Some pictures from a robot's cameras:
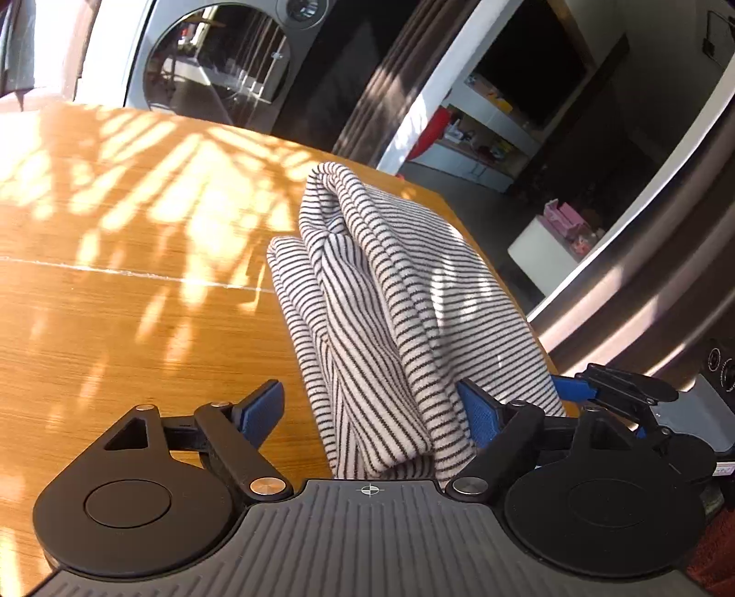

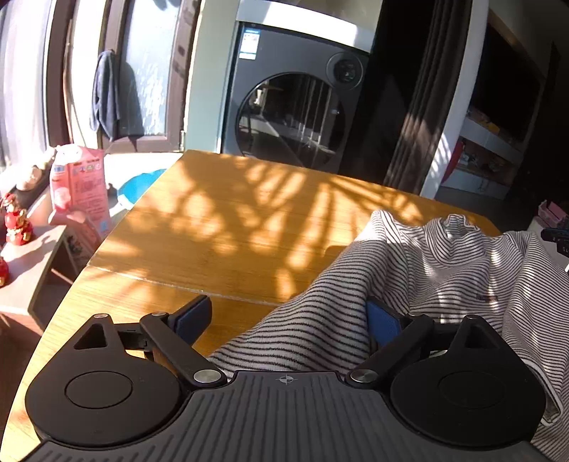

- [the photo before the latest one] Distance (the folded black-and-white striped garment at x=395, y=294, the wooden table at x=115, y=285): 154 mm
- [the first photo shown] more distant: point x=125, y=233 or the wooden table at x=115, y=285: Point x=125, y=233
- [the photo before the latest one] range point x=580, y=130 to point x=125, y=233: 4316 mm
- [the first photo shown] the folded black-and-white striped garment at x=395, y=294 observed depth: 135 mm
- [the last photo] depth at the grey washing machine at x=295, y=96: 1042 mm
